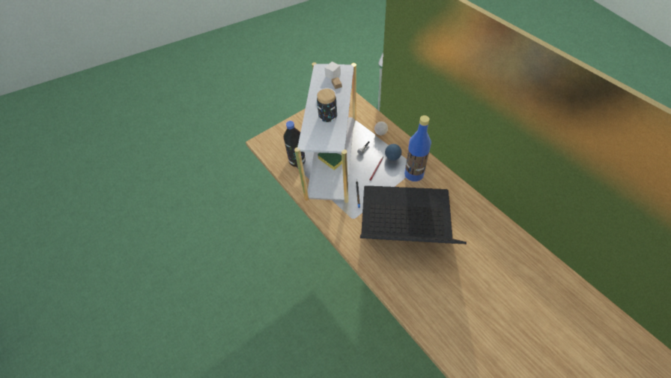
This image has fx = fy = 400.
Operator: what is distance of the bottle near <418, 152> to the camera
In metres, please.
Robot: about 1.40 m
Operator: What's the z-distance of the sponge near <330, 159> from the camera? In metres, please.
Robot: about 1.58 m
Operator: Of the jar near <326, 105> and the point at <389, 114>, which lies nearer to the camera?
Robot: the jar near <326, 105>
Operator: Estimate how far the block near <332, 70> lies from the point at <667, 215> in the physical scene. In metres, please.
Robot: about 1.15 m
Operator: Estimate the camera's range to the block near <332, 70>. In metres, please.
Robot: about 1.44 m
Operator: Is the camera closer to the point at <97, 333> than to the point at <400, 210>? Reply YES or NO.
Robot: NO
